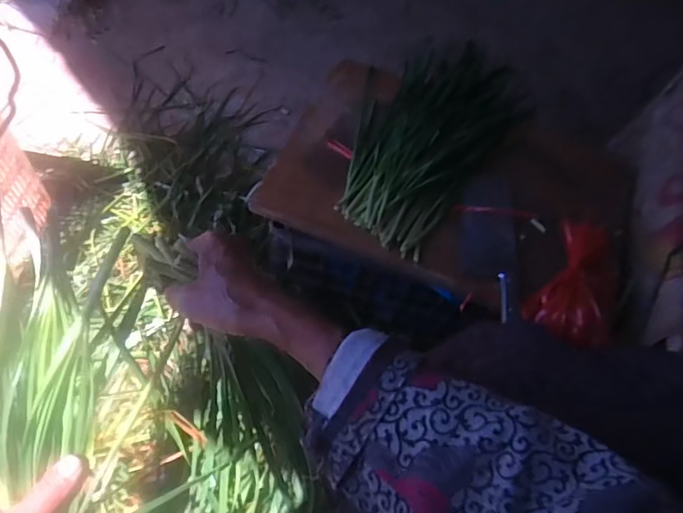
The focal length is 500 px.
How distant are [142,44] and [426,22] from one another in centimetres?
84.6

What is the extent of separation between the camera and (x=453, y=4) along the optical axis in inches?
60.39

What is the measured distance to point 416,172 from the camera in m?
0.704

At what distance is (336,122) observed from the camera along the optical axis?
79.1 centimetres

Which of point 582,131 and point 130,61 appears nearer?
point 130,61

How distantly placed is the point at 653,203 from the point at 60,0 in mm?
1438

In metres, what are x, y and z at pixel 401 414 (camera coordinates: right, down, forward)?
(0.039, 0.102, 0.321)

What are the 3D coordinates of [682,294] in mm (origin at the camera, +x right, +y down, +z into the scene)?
(411, 46, 600)

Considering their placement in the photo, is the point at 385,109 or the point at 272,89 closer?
the point at 385,109

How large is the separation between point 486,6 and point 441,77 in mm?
800

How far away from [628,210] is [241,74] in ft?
3.059

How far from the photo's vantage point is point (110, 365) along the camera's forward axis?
15.86 inches

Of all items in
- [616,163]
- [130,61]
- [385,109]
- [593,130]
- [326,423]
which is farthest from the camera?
[593,130]

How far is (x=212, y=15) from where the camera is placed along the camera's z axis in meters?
1.362

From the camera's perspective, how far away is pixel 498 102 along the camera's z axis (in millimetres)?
851

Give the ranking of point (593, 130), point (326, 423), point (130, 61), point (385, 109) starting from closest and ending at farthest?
1. point (326, 423)
2. point (385, 109)
3. point (130, 61)
4. point (593, 130)

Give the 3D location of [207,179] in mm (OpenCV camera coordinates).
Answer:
(-284, -162, 1056)

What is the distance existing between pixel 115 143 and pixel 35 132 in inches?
7.06

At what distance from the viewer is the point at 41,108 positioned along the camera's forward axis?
1142 millimetres

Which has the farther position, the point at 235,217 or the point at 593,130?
the point at 593,130

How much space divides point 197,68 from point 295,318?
109.9 cm

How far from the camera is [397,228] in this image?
2.198ft

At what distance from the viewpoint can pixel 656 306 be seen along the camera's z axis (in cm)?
62.8
